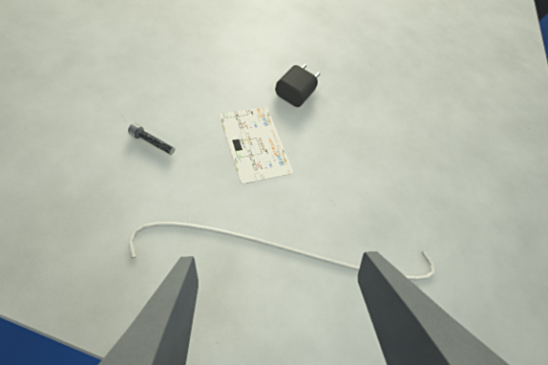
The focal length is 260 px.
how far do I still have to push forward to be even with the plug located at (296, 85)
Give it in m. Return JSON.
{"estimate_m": 0.219}
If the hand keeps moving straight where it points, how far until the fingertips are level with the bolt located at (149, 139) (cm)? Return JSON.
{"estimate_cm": 15.7}
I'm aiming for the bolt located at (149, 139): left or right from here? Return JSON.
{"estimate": "left"}
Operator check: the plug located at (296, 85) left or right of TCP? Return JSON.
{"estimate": "right"}
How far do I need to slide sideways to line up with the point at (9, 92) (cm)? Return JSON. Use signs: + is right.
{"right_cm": -24.1}
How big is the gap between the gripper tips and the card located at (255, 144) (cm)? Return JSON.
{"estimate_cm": 17.6}
